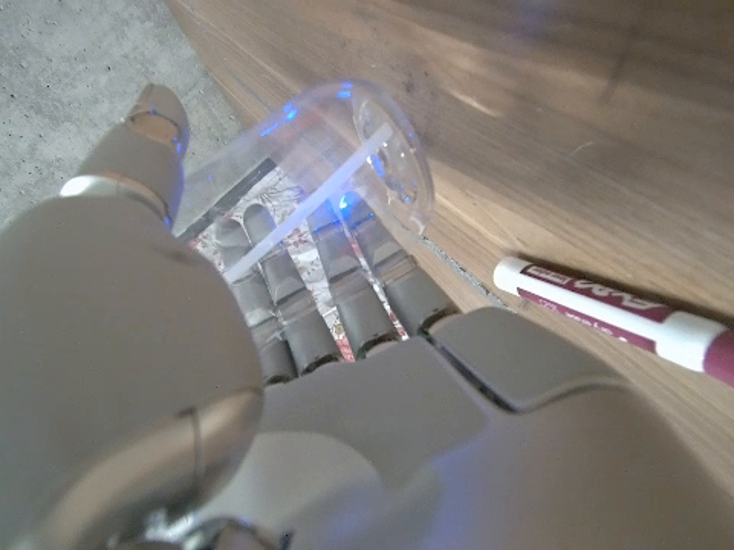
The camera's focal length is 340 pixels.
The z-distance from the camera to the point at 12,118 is 20.7 in.
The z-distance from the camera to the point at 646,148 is 4.5 in.
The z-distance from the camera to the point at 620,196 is 5.2 in.
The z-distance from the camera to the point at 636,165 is 4.7 in.
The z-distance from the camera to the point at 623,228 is 5.5 in.
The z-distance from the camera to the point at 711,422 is 6.9 in.
